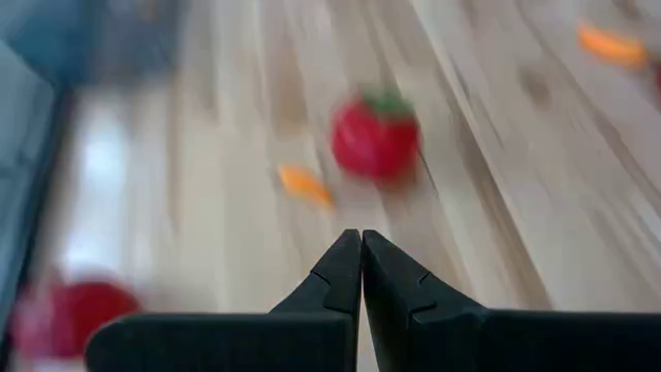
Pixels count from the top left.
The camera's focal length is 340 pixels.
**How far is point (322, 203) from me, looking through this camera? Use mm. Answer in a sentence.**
From the viewpoint of this photo, point (322, 203) is 278 mm away.

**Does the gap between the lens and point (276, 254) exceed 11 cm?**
yes

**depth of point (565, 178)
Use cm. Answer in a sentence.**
Measured from the camera, point (565, 178) is 24.5 cm away.

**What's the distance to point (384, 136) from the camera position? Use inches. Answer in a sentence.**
From where the picture was taken, point (384, 136) is about 8.7 in away.

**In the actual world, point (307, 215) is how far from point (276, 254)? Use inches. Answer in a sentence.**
A straight line from point (307, 215) to point (276, 254) would be 1.6 in long.

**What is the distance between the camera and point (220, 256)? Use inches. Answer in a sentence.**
From the viewpoint of this photo, point (220, 256) is 10.9 in away.

